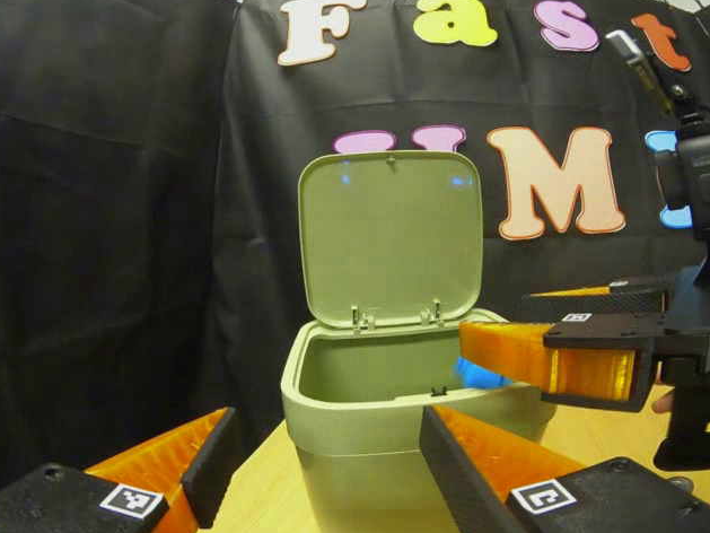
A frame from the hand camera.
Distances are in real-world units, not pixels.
Can you measure pixel (310, 31) to pixel (123, 114)?
Answer:
59.8 cm
Which one is closer up, pixel (514, 11) or pixel (123, 114)?
Answer:
Pixel (123, 114)
Along the viewing direction, how far away is pixel (193, 200)?
Answer:
77.9 cm
Does the camera see pixel (280, 174) from a shorter distance than pixel (361, 516)?
Answer:
No
